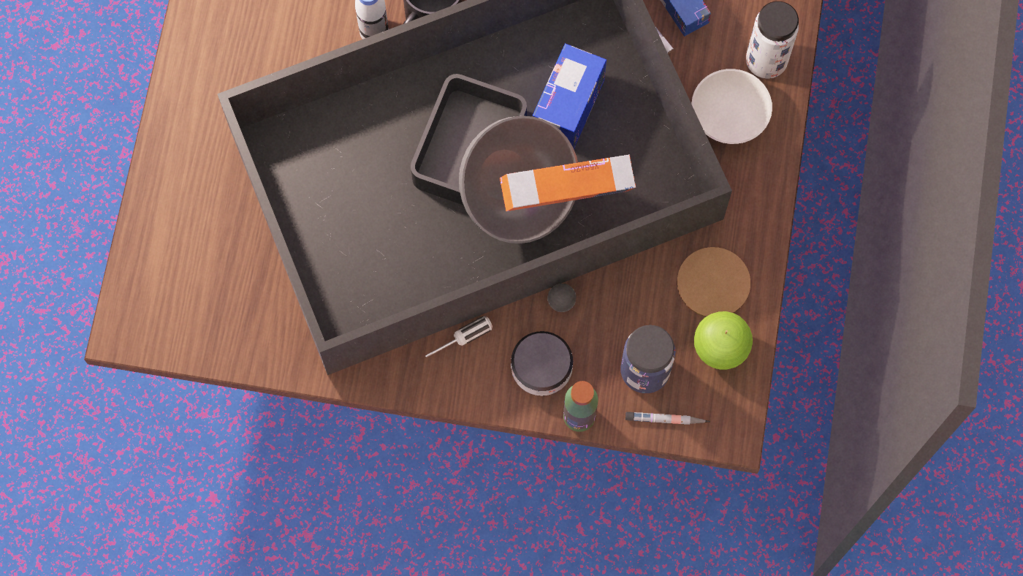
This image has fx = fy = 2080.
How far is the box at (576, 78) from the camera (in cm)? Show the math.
Real span ≈ 11.9 cm
Edges: (555, 126), (588, 52)
Span in pixels = sqrt((588 - 555)^2 + (126 - 52)^2) = 81 px
Distance from the camera = focal length * real span / span in pixels = 2080 * 11.9 / 81 = 305.6 cm
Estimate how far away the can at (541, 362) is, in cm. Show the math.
Real span ≈ 8.9 cm
Edges: (541, 331), (541, 395)
Span in pixels = 395 - 331 = 64 px
Distance from the camera = focal length * real span / span in pixels = 2080 * 8.9 / 64 = 289.2 cm
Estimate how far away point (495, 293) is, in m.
2.835
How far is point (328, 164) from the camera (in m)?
2.968
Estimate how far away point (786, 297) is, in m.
3.606
